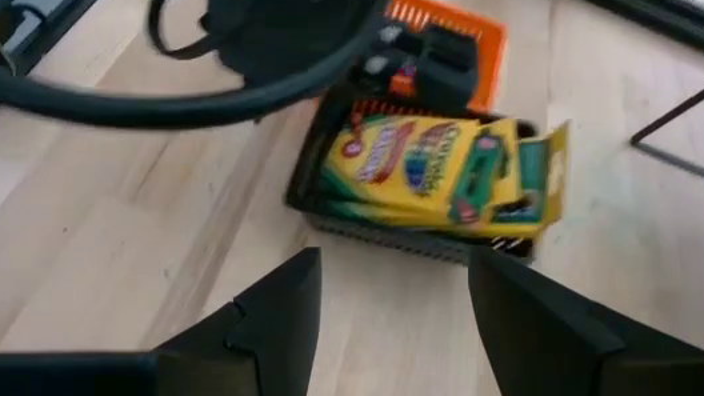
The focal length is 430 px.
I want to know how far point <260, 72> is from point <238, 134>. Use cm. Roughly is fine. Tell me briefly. approx 17 centimeters
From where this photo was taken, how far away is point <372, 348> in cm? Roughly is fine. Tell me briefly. Point <372, 348> sits about 29 centimeters away.
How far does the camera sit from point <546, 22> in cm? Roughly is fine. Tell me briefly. Approximately 51 centimeters.
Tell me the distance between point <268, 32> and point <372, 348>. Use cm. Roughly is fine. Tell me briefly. About 21 centimeters, straight-line.
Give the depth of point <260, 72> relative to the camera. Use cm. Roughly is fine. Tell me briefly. Looks like 17 centimeters.
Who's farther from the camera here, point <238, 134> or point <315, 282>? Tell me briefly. My answer is point <238, 134>.
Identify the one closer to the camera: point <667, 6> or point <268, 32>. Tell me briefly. I'd say point <268, 32>.
